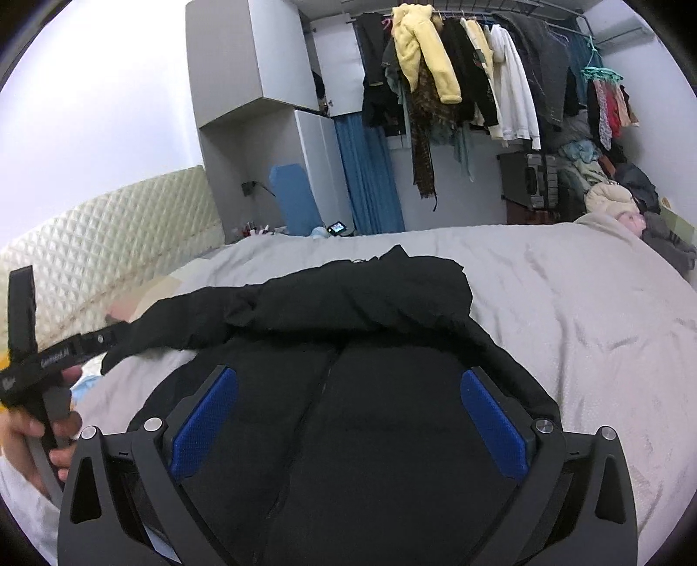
the spot at pixel (343, 109) depth value	186.8 centimeters.
the spot at pixel (217, 488) distance from lens	18.7 centimeters.
camera range to the spot at pixel (303, 108)	143.3 centimeters.
the spot at pixel (164, 115) camera distance	98.6 centimeters.
the spot at pixel (508, 133) z distance from camera	112.1 centimeters.
front-most of the spot at pixel (485, 168), the spot at pixel (515, 277)	The spot at pixel (515, 277).
